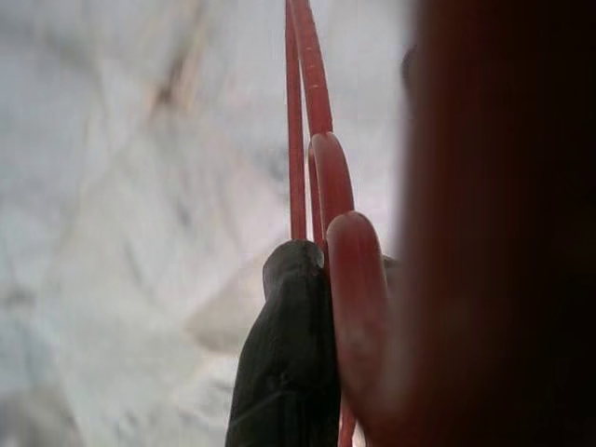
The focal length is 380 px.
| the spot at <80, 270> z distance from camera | 0.86 m |
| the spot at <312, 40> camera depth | 0.14 m |
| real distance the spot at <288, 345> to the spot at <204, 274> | 0.76 m |
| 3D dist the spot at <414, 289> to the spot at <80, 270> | 0.94 m |
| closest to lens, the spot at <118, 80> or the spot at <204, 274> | the spot at <118, 80> |
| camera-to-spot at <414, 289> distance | 0.08 m |
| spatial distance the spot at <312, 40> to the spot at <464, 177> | 0.07 m |
